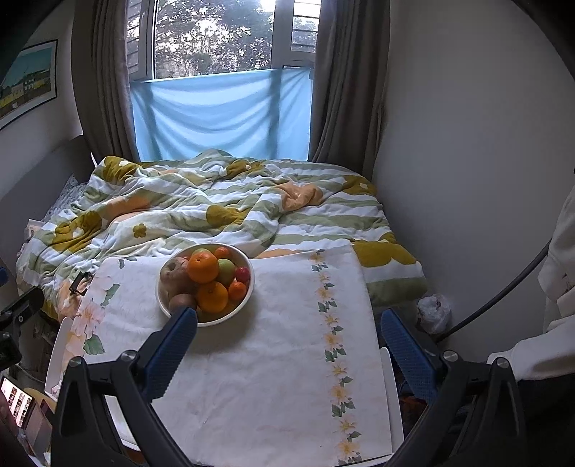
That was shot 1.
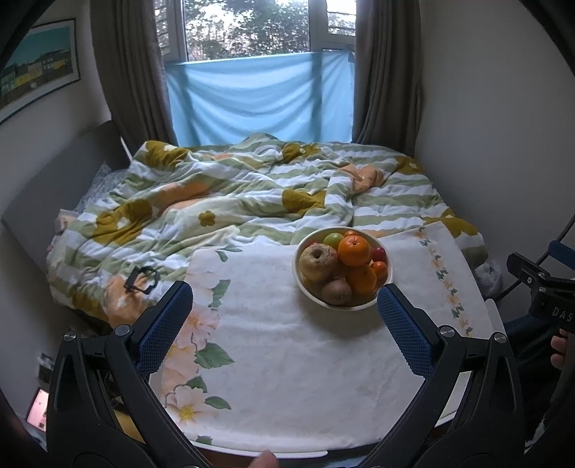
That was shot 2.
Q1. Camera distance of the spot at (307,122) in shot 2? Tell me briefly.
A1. Around 148.2 centimeters.

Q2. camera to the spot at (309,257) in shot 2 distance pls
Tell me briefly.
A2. Roughly 38.4 centimeters.

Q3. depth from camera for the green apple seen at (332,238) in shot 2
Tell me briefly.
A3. Close to 43.0 centimeters.

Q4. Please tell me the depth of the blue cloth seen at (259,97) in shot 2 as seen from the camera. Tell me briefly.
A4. Depth: 135.0 centimeters.

